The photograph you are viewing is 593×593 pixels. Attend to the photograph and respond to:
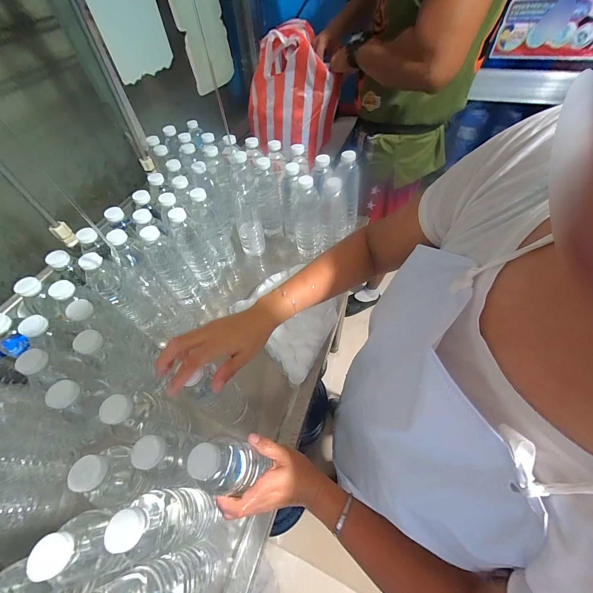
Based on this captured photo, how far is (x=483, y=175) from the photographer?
9.16 inches

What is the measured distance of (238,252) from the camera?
764 mm

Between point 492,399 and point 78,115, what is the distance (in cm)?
108.4

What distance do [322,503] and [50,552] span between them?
277mm

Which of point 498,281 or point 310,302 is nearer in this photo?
point 498,281

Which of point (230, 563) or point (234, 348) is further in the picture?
point (230, 563)

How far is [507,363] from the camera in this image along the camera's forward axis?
0.179 meters

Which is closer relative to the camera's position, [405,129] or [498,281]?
[498,281]

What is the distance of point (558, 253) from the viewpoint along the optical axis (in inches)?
6.70

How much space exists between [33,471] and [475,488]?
23.22 inches

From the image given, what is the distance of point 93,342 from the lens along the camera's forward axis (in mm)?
350

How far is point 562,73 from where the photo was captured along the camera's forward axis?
3.531ft

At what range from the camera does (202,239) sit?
597 mm

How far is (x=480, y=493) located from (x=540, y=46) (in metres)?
1.514

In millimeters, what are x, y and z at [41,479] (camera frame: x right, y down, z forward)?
(-403, 290, 416)

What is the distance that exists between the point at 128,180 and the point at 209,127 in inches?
12.85

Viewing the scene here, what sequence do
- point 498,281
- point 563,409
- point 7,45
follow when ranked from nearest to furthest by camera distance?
point 563,409, point 498,281, point 7,45

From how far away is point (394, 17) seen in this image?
637 millimetres

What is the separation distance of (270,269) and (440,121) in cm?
67.9

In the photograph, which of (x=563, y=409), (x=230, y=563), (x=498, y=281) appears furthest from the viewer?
(x=230, y=563)

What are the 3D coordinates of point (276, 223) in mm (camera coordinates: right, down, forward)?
(-55, -200, 723)

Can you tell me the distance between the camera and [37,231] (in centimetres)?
60.8

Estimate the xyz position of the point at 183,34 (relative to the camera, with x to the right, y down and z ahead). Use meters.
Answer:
(-0.331, -0.765, 0.768)
